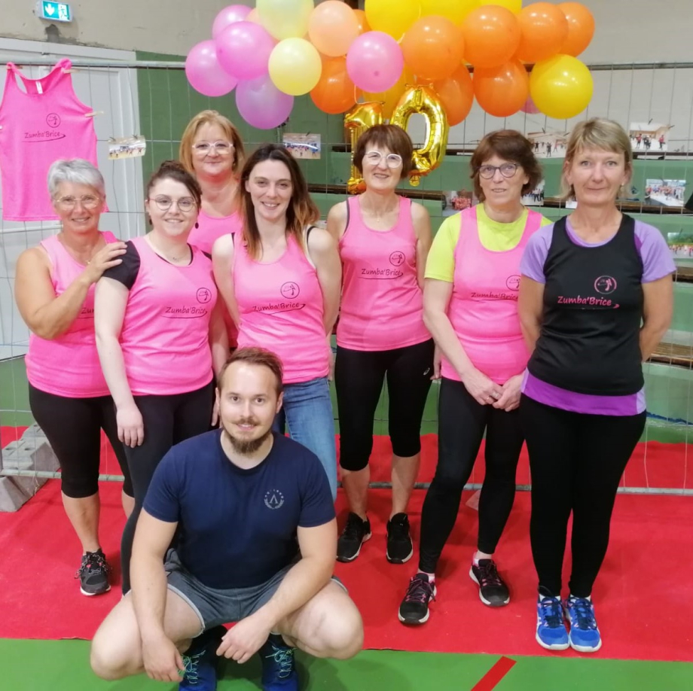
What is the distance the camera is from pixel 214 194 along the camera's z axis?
7.83ft

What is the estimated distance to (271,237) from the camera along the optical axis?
2.12 m

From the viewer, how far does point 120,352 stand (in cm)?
197

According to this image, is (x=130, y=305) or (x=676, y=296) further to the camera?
(x=676, y=296)

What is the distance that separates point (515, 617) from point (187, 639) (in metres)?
1.11

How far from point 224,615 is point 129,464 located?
535mm

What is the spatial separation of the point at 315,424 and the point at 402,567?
30.5 inches

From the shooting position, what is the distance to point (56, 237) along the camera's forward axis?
224 centimetres

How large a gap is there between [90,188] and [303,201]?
66cm

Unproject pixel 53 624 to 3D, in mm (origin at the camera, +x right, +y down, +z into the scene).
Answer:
(-957, 913, 2264)

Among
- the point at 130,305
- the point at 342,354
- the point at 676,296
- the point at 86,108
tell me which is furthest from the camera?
the point at 676,296

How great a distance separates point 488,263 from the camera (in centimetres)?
212

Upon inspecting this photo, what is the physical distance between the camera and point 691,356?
3.64 m

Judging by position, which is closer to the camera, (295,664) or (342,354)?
(295,664)

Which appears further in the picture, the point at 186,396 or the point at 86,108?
the point at 86,108

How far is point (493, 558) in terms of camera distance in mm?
2654

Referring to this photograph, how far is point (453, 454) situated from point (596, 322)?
25.5 inches

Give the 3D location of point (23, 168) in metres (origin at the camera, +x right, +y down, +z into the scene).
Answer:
(-1.39, -0.76, 2.98)

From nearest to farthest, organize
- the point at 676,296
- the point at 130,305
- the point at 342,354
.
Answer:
the point at 130,305, the point at 342,354, the point at 676,296

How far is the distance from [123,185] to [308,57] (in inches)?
152

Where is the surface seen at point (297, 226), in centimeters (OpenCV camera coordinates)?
(-15, -37, 213)

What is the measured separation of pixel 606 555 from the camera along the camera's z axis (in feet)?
8.86

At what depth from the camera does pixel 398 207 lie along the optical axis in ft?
7.79
